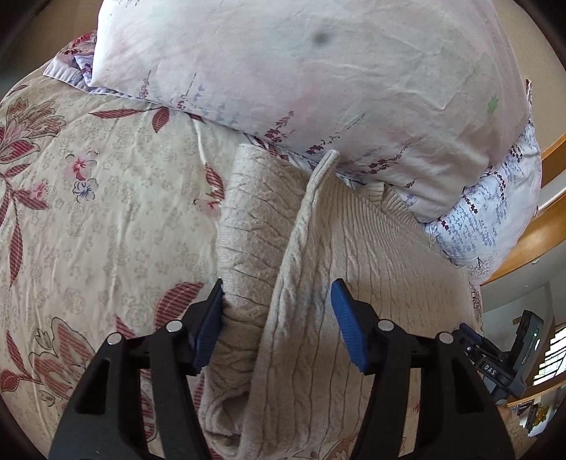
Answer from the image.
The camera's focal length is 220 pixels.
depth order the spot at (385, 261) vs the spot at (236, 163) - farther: spot at (385, 261)
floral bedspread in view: Yes.
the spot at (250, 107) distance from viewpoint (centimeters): 13.6
